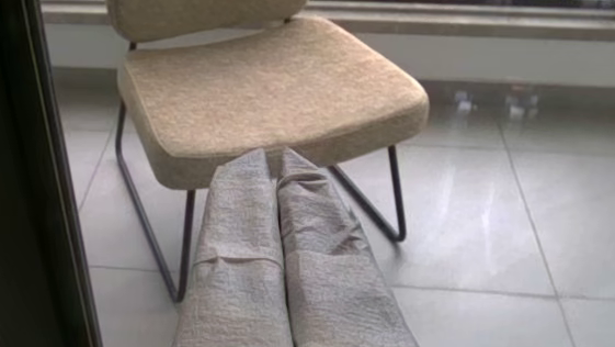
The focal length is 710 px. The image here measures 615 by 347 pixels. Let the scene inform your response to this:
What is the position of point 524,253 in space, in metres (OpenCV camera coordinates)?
(0.521, 0.198, 1.822)

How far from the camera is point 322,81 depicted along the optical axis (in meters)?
1.647

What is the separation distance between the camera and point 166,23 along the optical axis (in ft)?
5.755

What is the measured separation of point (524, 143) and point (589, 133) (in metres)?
0.193

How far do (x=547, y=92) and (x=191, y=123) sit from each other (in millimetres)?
1290

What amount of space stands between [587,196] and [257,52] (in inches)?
36.96

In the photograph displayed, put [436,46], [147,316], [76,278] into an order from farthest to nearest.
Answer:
[436,46], [147,316], [76,278]

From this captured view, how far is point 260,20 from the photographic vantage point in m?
1.863

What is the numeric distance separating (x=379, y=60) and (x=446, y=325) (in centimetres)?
62.1

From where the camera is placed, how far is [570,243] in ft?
6.058

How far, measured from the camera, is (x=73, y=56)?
2.356 meters

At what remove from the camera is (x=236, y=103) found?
156.2cm

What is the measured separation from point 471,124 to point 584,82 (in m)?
0.397

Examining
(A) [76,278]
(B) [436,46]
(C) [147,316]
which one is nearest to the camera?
(A) [76,278]

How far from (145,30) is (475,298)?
100.4 cm

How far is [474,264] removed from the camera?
178.5 cm

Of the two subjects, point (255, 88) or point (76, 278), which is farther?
point (255, 88)

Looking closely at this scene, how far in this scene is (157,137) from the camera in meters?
1.423

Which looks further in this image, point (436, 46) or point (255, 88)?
point (436, 46)

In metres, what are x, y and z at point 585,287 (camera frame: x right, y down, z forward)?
(0.636, 0.267, 1.741)

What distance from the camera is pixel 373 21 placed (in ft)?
7.326

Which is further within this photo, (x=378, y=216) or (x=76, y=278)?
(x=378, y=216)

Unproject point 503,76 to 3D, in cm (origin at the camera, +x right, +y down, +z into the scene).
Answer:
(59.1, -29.0, 232.1)
